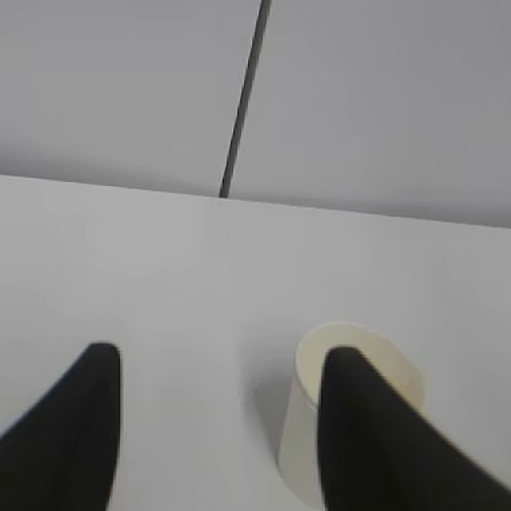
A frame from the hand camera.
how far do I still have to push forward to be even with the cup at [304, 430]
a) 4.1 centimeters
b) 37.0 centimeters
c) 17.7 centimeters
d) 8.5 centimeters
Answer: c)
The cup at [304, 430] — how much sideways and how much up or down to line up?
a) left by 4.2 centimeters, up by 16.2 centimeters
b) right by 4.2 centimeters, up by 16.2 centimeters
c) left by 4.2 centimeters, down by 16.2 centimeters
d) right by 4.2 centimeters, down by 16.2 centimeters
Answer: d)
